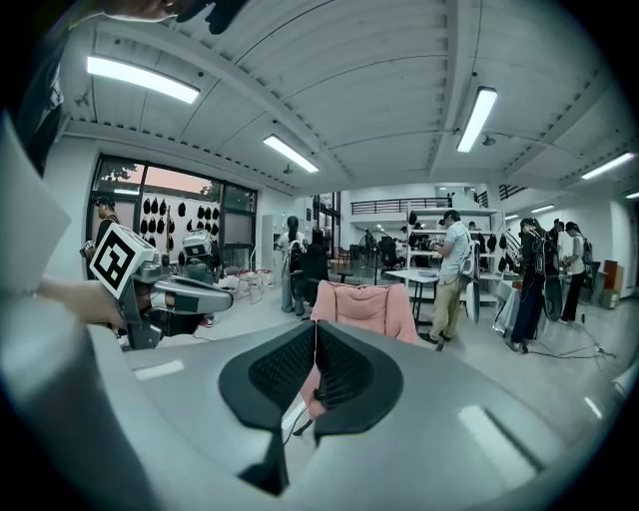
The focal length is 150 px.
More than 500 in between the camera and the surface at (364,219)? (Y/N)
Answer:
N
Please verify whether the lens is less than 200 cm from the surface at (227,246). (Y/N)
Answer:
N
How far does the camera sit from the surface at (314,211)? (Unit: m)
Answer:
The surface at (314,211) sits about 5.395 m away.
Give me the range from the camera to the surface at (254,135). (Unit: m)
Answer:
I'd say 2.004 m.
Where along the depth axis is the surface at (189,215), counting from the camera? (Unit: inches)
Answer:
About 96.0 in from the camera.
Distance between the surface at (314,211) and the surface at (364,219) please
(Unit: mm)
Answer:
It's about 1907 mm.
